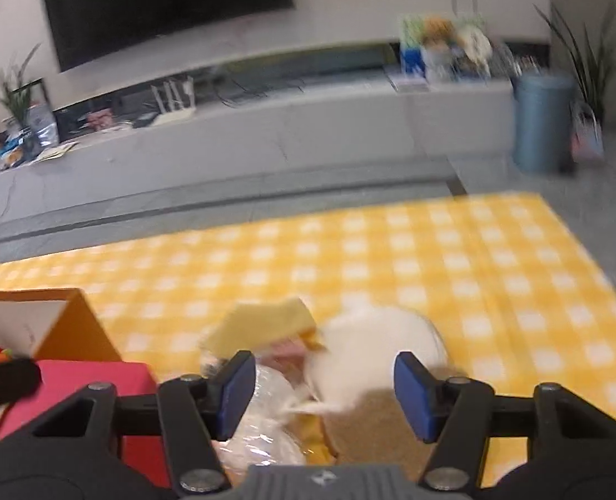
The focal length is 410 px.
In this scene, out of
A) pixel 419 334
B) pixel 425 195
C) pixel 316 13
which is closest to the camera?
pixel 419 334

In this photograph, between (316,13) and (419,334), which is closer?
(419,334)

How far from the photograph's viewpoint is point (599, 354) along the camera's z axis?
1.058 ft

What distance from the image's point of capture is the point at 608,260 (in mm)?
999

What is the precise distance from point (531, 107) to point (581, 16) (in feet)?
2.503

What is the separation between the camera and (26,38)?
5.427 ft

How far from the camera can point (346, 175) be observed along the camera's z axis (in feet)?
5.469

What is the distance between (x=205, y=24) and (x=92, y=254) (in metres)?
1.361

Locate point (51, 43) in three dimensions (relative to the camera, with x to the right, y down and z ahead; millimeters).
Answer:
(-1354, -1092, 1684)

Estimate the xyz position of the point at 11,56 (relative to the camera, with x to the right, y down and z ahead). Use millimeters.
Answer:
(-1673, -1097, 1709)

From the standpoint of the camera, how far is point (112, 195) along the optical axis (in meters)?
1.904

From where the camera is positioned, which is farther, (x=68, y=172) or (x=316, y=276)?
(x=68, y=172)

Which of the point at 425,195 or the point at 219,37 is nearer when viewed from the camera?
the point at 425,195

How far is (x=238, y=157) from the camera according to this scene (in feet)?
5.773

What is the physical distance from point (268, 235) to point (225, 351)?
292mm

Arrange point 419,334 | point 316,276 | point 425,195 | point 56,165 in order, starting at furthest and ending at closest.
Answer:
point 56,165 → point 425,195 → point 316,276 → point 419,334

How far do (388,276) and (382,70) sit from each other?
156.9cm

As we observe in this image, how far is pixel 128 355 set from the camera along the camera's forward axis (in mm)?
429

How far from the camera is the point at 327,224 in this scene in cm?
59.0

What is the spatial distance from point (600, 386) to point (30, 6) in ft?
8.440

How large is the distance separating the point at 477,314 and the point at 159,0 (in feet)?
5.926

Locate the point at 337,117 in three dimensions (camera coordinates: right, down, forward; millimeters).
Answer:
(115, -537, 1631)

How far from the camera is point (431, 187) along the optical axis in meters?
1.487
